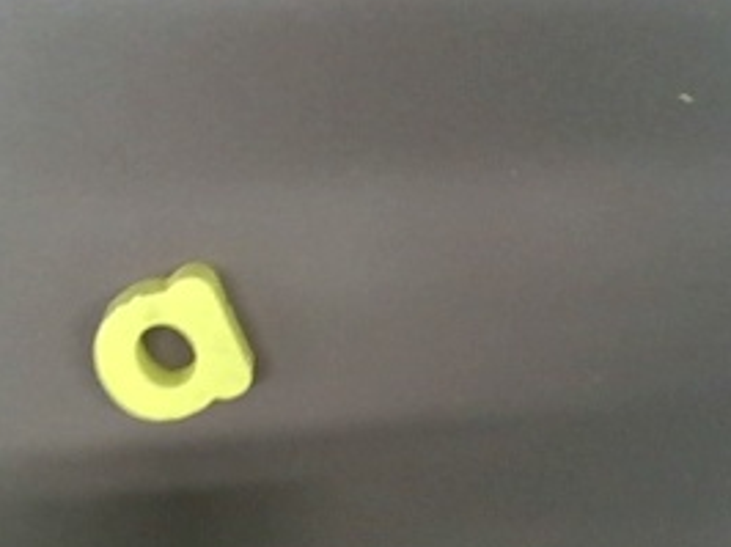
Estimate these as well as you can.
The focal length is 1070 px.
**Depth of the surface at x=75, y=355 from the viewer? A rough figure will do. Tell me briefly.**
Maybe 0.19m.

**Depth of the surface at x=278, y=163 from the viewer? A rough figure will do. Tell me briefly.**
Maybe 0.19m.

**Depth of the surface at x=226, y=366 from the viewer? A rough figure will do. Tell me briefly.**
Maybe 0.19m.

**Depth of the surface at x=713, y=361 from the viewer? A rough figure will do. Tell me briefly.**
Maybe 0.21m.

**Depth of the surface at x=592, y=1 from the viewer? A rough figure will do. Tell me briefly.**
Maybe 0.18m.

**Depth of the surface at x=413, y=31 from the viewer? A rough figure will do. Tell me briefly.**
Maybe 0.18m.

